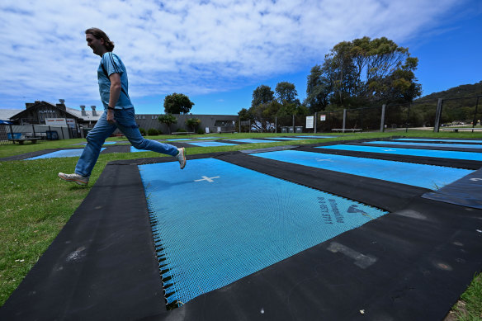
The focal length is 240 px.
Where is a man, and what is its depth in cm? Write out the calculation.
Position in the image: (113, 110)
Opposite edges: (87, 183), (103, 31)
Span in pixels = √((103 − 87)² + (183 − 31)²) = 153 px
True span ≈ 171.0 cm
Depth = focal length × true span ÷ span in pixels = 240 × 171.0 ÷ 153 = 268.2 cm
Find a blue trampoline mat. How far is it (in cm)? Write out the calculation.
Position in the image: (235, 223)
Opposite edges: (153, 228), (384, 213)
Span in pixels = √((384 − 153)² + (228 − 213)²) = 231 px
True span ≈ 193.2 cm
Depth = focal length × true span ÷ span in pixels = 240 × 193.2 ÷ 231 = 200.7 cm
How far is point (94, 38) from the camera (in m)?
2.572
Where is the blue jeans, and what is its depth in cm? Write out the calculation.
Position in the image: (108, 130)
Opposite edges: (83, 148), (175, 146)
Span in pixels = √((175 − 83)² + (148 − 146)²) = 92 px
True span ≈ 107.0 cm
Depth = focal length × true span ÷ span in pixels = 240 × 107.0 ÷ 92 = 279.1 cm
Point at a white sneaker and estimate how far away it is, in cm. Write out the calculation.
Position in the image: (74, 178)
Opposite edges: (59, 175), (87, 181)
Span in pixels = √((87 − 59)² + (181 − 175)²) = 29 px
True span ≈ 34.7 cm
Depth = focal length × true span ÷ span in pixels = 240 × 34.7 ÷ 29 = 287.2 cm
